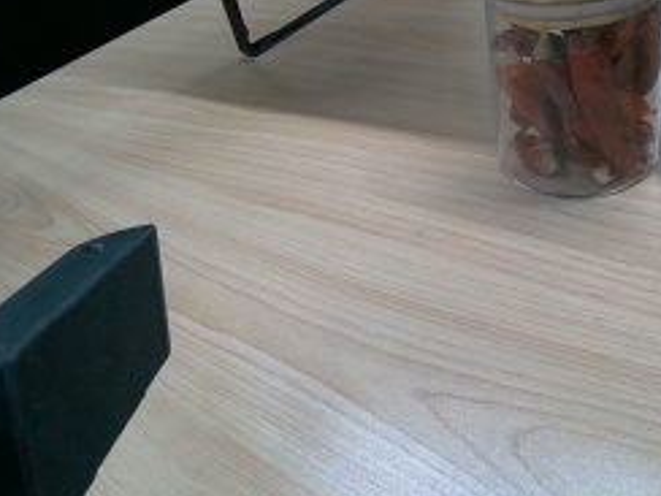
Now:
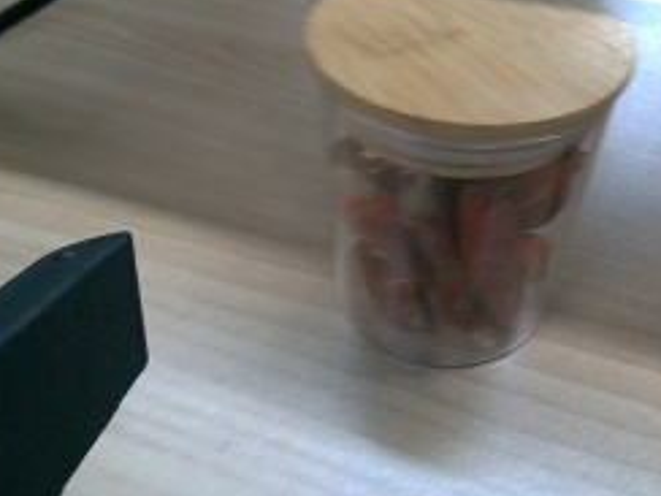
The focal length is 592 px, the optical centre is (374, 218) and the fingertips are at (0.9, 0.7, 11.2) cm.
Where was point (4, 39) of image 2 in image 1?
[277, 47]
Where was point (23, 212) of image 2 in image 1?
[293, 131]
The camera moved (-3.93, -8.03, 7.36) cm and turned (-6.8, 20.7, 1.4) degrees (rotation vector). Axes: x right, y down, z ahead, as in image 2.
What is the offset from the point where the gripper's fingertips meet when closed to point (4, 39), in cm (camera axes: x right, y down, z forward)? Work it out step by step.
Same point in image 1: (277, 47)
Lens distortion: small
With the camera's turn undone = (277, 47) rotated by (6.8, -20.7, -1.4) degrees = (14, -59)
Parallax in y = -59 - 39 = -98 px
Pixels from centre = -59 - 218 = -277 px
Depth = (focal length * move down - pixels from centre * move ahead) / parallax = (592 * (-8.03) - (-277) * 7.36) / (-98) = (-4753.76 - (-2038.72)) / (-98) = -2715.04 / (-98) = 27.7 cm
Right of the camera ~ -17.5 cm
Down from the camera ~ -8.5 cm
Offset = (right, down, depth) - fingertips = (-17.5, -8.5, 27.7) - (0.9, 0.7, 11.2) = (-18.4, -9.2, 16.5) cm
Would closing now pinch that exact spot? no
